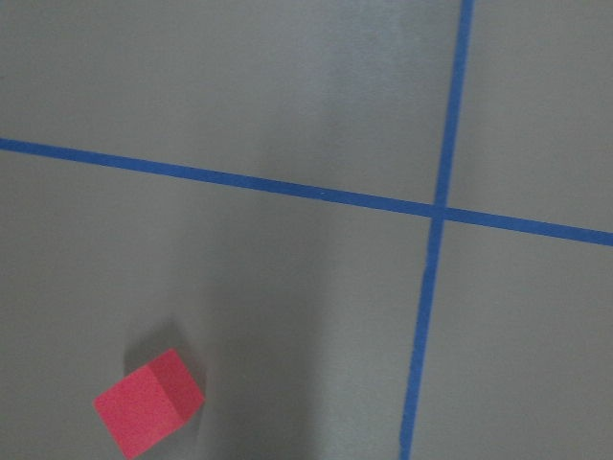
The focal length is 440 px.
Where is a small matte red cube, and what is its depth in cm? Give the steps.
Location: (151, 402)
Edge pixels: (131, 374), (169, 433)
Span in the image = √((169 - 131)² + (433 - 374)²) = 70 px
True span ≈ 4.9 cm
Distance from the camera = focal length × true span / span in the image = 440 × 4.9 / 70 = 30.8 cm
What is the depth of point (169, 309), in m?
0.359
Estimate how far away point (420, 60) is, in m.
0.348
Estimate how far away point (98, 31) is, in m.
0.370
